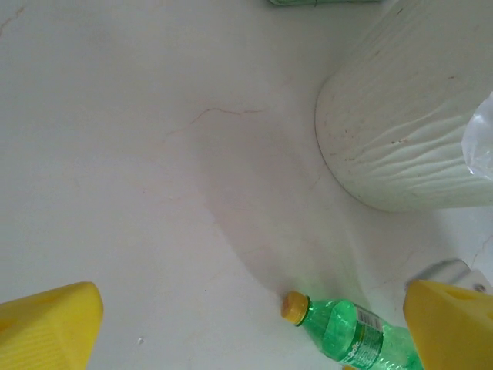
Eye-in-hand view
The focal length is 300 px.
lens-to-green bottle @ [350, 334] distance (m): 0.287
sideways offset of the green bottle @ [350, 334] from fingertips (m): right: 0.096
